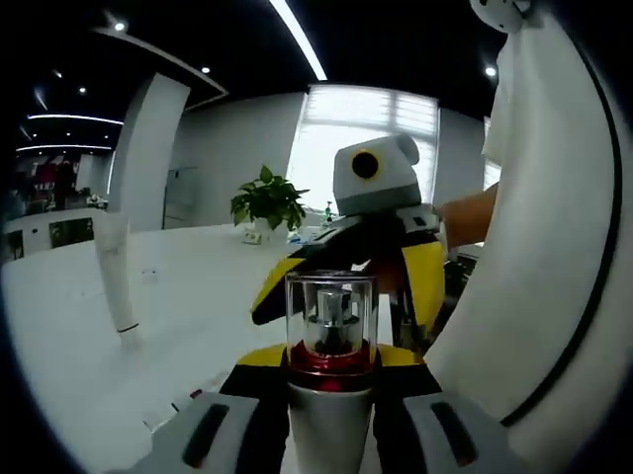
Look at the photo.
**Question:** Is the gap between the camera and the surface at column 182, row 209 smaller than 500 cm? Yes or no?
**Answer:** yes

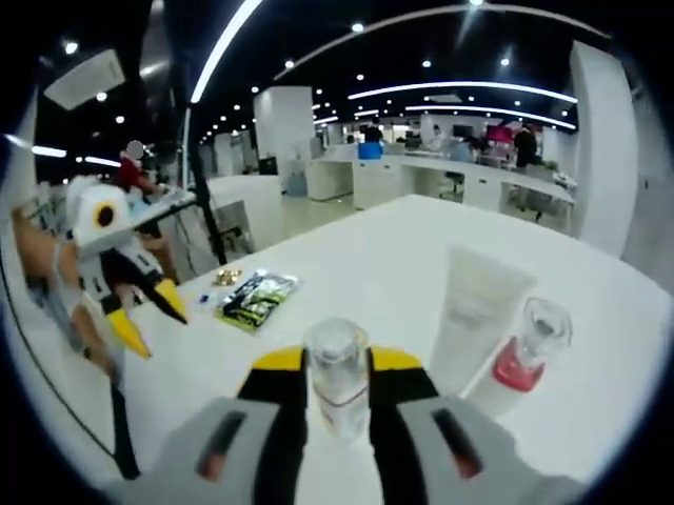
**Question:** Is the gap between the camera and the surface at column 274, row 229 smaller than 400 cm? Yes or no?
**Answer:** yes

